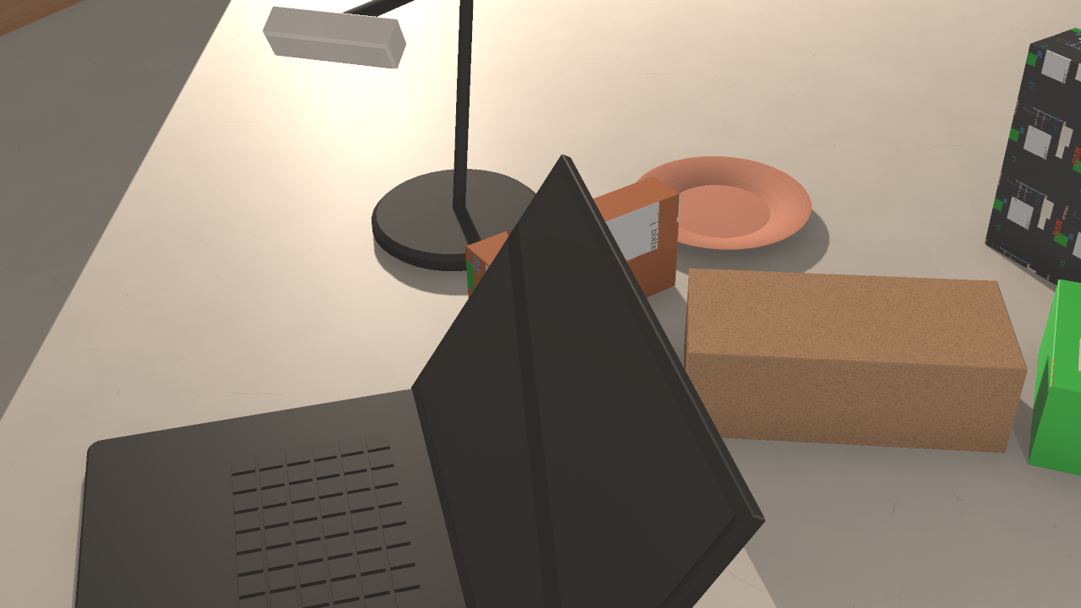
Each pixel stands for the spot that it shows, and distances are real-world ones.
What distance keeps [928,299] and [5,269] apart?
0.783m

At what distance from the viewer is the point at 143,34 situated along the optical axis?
1519mm

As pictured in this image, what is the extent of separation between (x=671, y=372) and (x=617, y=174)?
57.9 cm

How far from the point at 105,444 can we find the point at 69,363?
12.7 centimetres

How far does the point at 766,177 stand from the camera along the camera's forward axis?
1190mm

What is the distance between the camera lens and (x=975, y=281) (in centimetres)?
93.2

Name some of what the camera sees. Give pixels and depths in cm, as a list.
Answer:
- box [854,359]: 85.9 cm

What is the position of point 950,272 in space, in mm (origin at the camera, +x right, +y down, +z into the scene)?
(354, -27, 1078)

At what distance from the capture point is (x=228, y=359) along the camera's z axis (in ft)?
3.270

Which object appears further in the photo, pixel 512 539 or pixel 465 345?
pixel 465 345

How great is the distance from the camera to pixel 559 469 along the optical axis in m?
0.731

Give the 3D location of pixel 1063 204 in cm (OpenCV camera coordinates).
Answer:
(42.9, -8.1, 102.4)

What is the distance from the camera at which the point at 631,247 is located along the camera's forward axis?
3.320 feet

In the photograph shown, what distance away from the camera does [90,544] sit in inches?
32.30

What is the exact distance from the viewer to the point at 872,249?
1.109 metres

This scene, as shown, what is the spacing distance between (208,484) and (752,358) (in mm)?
387

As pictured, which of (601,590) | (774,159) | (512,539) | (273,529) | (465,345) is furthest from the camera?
(774,159)

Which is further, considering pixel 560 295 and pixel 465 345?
pixel 465 345
